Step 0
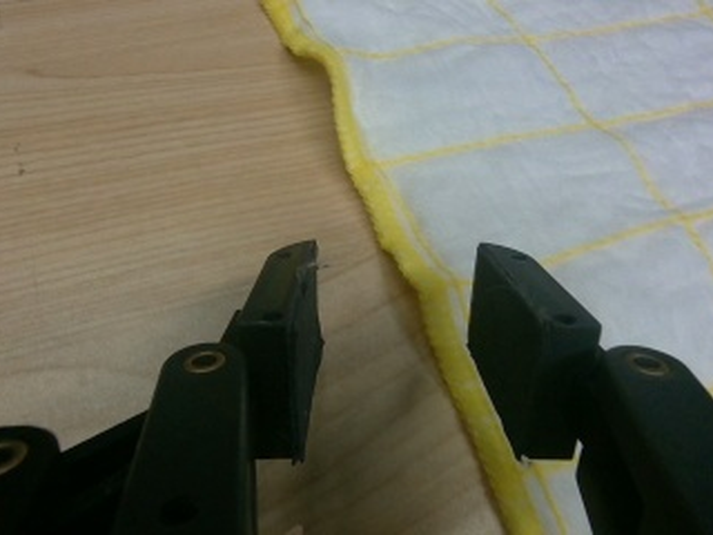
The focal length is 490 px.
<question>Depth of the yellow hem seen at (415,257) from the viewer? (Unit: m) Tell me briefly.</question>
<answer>The camera is 0.132 m from the yellow hem seen at (415,257).</answer>
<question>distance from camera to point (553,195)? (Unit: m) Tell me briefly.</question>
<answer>Somewhere near 0.151 m.</answer>
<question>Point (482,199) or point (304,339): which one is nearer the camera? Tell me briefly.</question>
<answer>Closer: point (304,339)</answer>
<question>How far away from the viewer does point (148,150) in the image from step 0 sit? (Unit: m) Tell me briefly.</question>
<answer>0.140 m, roughly.</answer>
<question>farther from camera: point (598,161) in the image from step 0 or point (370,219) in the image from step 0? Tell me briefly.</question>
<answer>Point (598,161) in the image from step 0 is the farther one.</answer>
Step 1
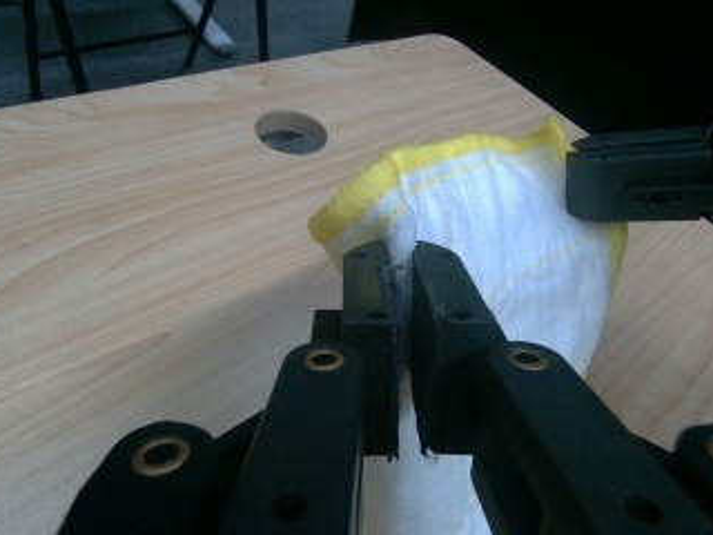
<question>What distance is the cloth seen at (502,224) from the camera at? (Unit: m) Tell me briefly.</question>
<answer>0.138 m, roughly.</answer>
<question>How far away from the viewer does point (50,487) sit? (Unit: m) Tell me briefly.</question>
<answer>It's about 0.171 m away.</answer>
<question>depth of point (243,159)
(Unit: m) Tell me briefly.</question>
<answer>I'd estimate 0.307 m.</answer>
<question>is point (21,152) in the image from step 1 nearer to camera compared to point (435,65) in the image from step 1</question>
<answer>yes</answer>
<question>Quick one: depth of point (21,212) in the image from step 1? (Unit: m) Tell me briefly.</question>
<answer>Its depth is about 0.243 m.</answer>
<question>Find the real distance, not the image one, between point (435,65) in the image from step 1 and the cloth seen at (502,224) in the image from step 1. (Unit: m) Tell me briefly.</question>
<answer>It's about 0.356 m.</answer>
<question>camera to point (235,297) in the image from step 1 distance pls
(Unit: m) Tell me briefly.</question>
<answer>Looks like 0.239 m.</answer>
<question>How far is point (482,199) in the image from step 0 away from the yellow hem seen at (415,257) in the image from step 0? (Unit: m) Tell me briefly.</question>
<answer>About 0.032 m apart.</answer>
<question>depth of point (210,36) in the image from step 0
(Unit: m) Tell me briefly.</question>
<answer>Somewhere near 0.167 m.</answer>
